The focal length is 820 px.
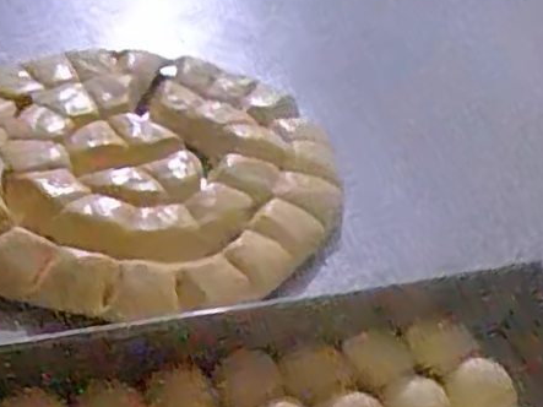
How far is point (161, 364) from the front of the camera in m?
0.470

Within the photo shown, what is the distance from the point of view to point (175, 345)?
18.56 inches

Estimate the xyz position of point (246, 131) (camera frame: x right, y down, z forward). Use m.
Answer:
(-0.021, -0.060, 0.693)

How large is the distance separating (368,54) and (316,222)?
49.3 cm

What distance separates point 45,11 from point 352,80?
0.427 meters

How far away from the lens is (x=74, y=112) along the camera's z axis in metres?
0.677

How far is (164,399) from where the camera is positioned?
0.473m

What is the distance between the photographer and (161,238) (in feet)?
1.869

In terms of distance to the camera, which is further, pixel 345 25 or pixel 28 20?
pixel 345 25

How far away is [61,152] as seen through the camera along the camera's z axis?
62.6 centimetres

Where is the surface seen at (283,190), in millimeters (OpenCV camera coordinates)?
(9, -10, 638)

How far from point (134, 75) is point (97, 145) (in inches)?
5.42

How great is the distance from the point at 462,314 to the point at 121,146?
284mm

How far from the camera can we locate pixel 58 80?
69.7cm

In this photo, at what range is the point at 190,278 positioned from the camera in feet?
1.777

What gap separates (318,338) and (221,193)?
0.502 feet

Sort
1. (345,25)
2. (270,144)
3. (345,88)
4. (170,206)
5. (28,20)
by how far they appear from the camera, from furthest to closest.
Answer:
1. (345,88)
2. (345,25)
3. (28,20)
4. (270,144)
5. (170,206)

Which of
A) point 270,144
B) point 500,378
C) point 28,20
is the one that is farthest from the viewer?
point 28,20

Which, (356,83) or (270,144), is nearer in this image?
(270,144)

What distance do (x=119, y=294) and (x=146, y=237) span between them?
51 mm

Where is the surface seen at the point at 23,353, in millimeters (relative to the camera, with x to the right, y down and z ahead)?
(-134, 81, 430)

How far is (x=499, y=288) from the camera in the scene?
0.520 m
